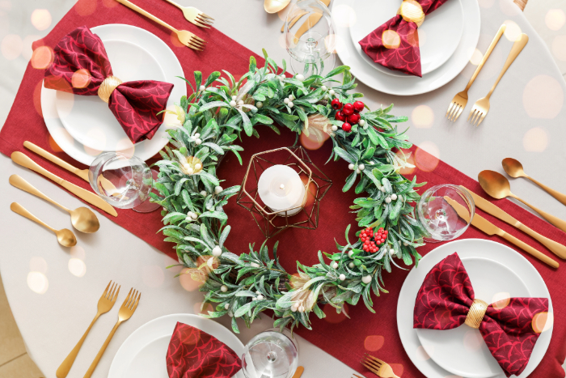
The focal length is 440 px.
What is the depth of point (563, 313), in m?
0.766
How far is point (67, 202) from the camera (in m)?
0.830
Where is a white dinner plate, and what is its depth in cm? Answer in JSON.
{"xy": [169, 74], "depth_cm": 81.4}
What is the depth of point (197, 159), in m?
0.729
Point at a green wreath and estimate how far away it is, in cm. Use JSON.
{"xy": [209, 198], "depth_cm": 74.0}
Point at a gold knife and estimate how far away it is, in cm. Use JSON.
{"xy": [499, 231], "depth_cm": 77.7}
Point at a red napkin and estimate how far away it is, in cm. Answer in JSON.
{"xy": [92, 73], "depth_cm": 79.1}
